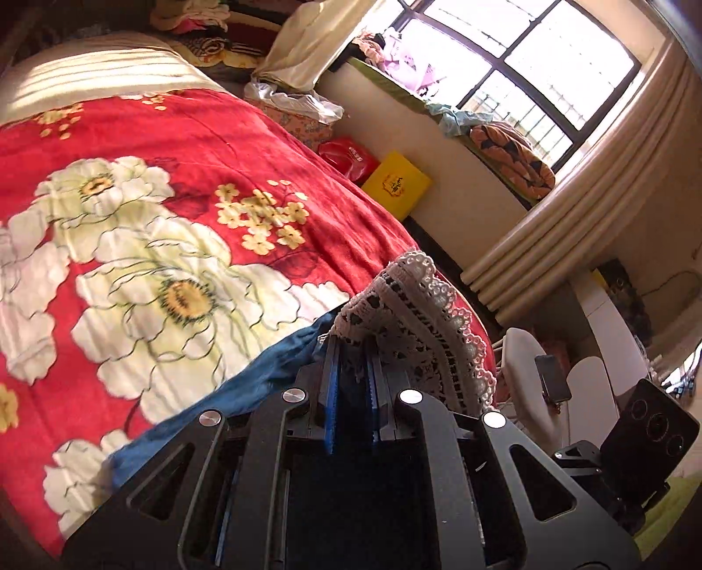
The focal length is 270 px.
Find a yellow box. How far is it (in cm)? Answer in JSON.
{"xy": [395, 185], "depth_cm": 134.8}
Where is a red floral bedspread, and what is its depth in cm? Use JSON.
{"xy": [171, 234], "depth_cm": 18.9}
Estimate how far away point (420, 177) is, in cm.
131.1
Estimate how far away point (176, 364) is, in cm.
13.7
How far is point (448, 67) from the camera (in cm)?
157.4
